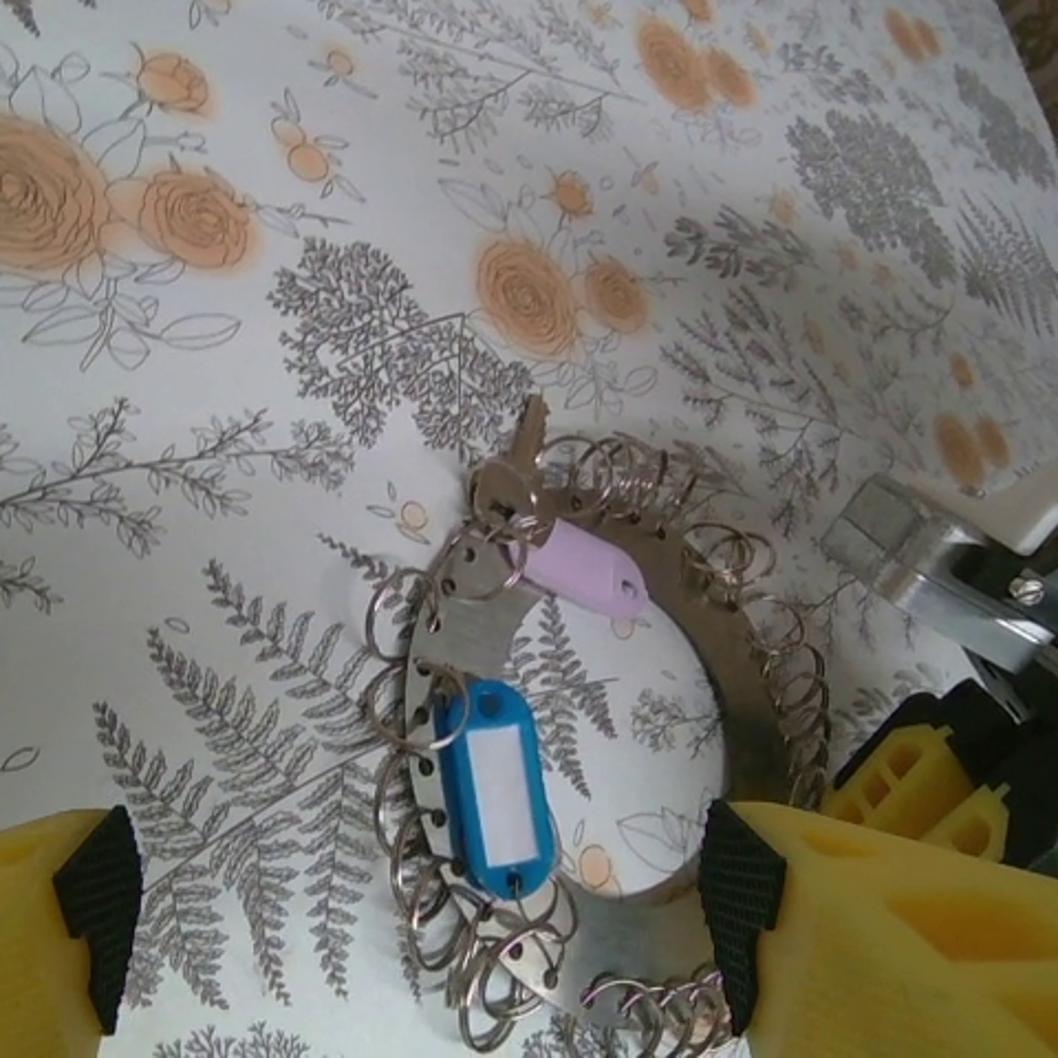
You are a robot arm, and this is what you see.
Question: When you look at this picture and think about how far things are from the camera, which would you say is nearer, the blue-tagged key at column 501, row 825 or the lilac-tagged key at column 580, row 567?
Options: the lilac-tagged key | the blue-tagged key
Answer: the blue-tagged key

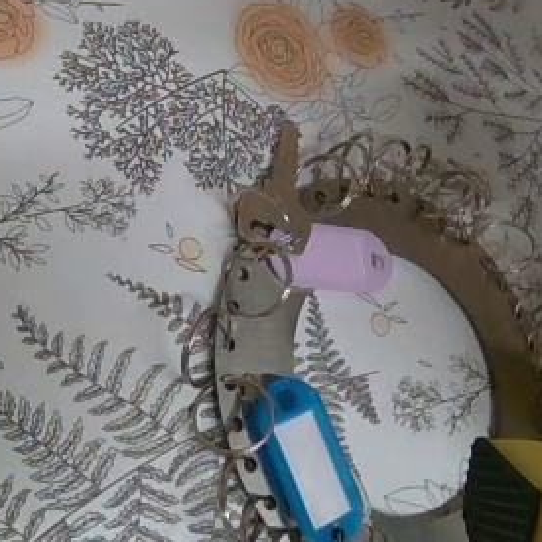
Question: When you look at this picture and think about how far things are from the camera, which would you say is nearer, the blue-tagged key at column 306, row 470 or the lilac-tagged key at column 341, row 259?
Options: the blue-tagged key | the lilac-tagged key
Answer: the blue-tagged key

